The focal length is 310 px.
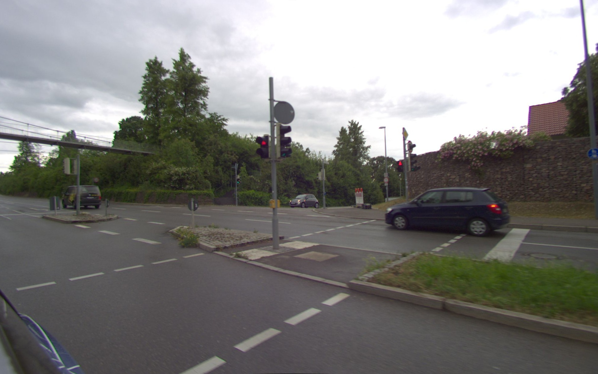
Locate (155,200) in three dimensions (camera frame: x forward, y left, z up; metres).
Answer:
(31.44, 14.02, -1.39)

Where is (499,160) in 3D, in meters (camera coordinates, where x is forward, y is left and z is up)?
(16.48, -10.86, 1.30)

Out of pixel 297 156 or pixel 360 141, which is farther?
pixel 360 141

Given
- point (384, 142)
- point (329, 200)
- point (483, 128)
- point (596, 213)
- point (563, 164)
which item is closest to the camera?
point (596, 213)

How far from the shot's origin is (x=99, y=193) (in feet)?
83.5

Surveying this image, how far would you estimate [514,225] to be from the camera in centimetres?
882

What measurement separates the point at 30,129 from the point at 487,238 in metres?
41.2

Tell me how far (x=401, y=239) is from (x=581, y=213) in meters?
10.2

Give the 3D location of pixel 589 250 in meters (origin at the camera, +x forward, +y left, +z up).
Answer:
(7.15, -6.79, -1.44)

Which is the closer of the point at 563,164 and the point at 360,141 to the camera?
the point at 563,164

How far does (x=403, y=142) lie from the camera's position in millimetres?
14514

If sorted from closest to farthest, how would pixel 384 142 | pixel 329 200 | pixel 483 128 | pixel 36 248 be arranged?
pixel 36 248 → pixel 483 128 → pixel 384 142 → pixel 329 200

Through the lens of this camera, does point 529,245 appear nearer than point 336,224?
Yes

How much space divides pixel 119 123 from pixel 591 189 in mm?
78189

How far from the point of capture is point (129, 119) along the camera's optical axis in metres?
70.0

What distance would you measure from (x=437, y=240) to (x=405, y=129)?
266 inches

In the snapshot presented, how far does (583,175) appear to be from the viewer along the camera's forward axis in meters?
14.3

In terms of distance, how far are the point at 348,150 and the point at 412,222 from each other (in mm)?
51223

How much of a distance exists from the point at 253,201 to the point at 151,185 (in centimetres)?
1116

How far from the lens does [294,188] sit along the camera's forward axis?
131ft

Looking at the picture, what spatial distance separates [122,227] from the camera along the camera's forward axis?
13.1 meters

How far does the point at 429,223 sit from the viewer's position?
33.8 feet

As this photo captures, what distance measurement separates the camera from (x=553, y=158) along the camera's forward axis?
15.1 metres
